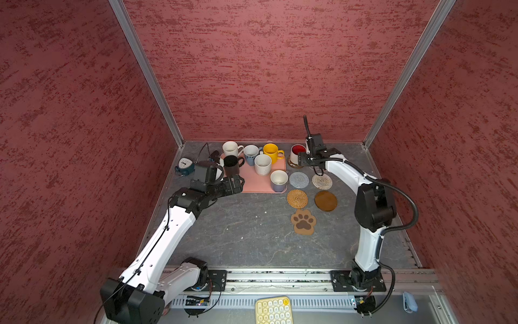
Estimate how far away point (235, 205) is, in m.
0.971
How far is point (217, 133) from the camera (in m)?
1.232
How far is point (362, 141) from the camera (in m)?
1.277
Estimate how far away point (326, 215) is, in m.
0.937
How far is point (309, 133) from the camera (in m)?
0.769
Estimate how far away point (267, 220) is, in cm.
92.2
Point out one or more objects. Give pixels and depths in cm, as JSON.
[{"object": "woven rattan coaster", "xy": [297, 198], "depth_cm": 98.6}, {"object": "large round wooden coaster", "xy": [325, 201], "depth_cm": 98.9}, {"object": "brown paw print coaster", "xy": [303, 222], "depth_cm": 90.8}, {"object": "white mug", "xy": [230, 147], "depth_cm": 110.6}, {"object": "white speckled blue mug", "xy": [250, 151], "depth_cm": 108.1}]
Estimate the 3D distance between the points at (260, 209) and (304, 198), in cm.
22.7
